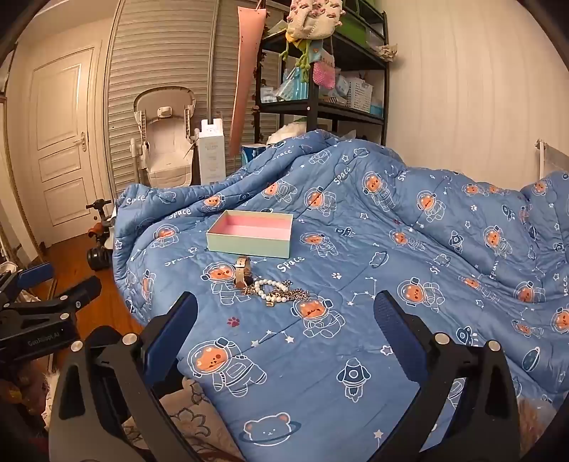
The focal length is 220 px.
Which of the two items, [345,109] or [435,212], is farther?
[345,109]

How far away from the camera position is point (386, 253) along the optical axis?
19.62 inches

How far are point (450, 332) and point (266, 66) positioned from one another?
2335mm

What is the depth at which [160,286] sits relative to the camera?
380 mm

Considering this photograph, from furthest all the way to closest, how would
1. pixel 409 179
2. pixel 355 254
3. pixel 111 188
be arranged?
1. pixel 111 188
2. pixel 409 179
3. pixel 355 254

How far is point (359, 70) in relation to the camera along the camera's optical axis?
4.239 feet

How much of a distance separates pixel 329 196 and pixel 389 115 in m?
1.153

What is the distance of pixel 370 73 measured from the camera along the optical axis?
125.1 cm

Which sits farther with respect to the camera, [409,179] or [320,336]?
[409,179]

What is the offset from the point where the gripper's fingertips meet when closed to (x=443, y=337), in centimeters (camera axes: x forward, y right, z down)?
(-6.8, 6.2, 0.6)

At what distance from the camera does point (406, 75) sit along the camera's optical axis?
1.062 metres

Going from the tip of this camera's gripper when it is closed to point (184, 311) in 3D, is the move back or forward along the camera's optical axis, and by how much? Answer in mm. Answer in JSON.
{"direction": "back", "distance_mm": 37}

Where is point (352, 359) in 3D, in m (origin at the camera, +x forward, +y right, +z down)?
(0.270, 0.100, 0.191)

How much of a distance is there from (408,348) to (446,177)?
31.21 inches

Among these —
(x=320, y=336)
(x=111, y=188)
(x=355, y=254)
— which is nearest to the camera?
(x=320, y=336)

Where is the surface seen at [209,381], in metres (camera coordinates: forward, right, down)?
(0.228, -0.099, 0.204)

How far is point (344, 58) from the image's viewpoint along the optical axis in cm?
112.6

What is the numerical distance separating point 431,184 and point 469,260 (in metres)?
0.274

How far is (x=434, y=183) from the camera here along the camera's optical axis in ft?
1.913

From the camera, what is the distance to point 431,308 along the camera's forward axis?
1.129 feet

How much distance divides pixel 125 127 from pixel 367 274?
177.7 cm

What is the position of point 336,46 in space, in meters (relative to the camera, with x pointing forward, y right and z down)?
(0.919, 0.311, -1.073)

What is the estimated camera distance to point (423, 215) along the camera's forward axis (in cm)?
56.6

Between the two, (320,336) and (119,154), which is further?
(119,154)

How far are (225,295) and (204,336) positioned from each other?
0.322 ft

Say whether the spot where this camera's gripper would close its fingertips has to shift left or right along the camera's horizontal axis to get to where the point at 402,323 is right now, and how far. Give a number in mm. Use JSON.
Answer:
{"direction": "right", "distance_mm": 49}

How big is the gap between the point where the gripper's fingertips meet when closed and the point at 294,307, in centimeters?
26.4
